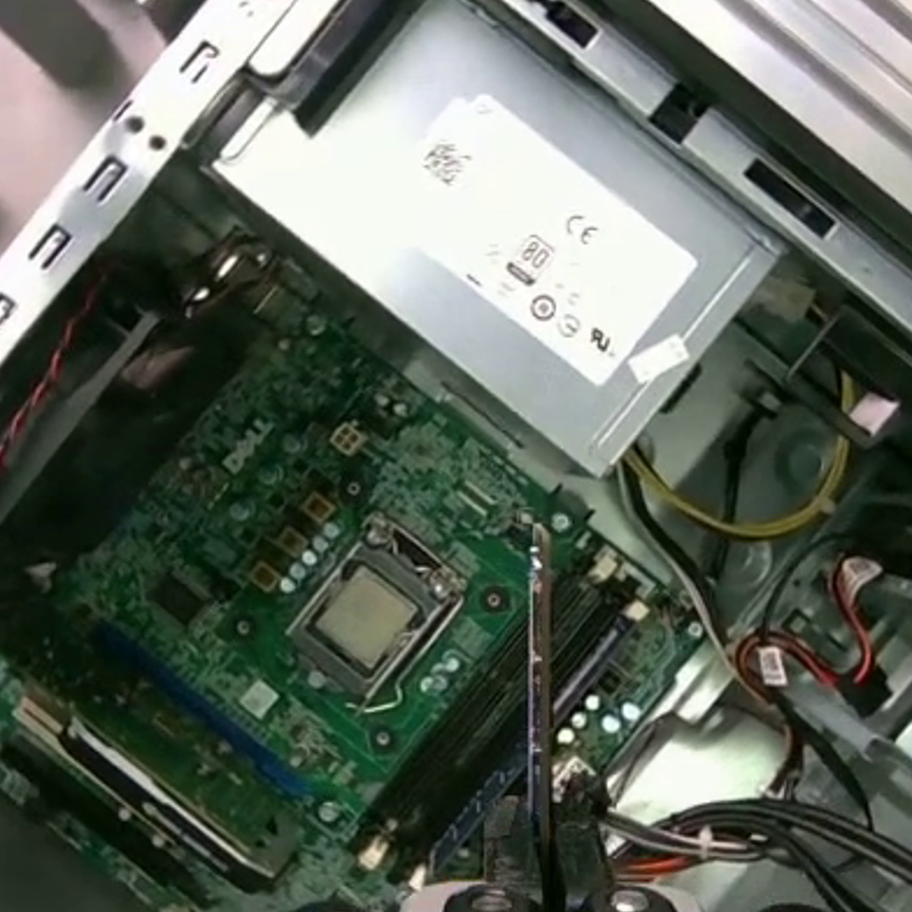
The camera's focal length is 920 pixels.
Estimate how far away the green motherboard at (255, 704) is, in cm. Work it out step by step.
True size ≈ 24.2 cm
Endpoints: (120, 877), (472, 426)
Size in the image = √((472 - 120)² + (877 - 426)²) = 572 px
Depth = focal length × true size / size in the image = 920 × 24.2 / 572 = 38.9 cm
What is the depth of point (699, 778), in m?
0.403
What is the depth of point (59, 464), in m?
0.263
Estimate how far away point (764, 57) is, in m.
0.399
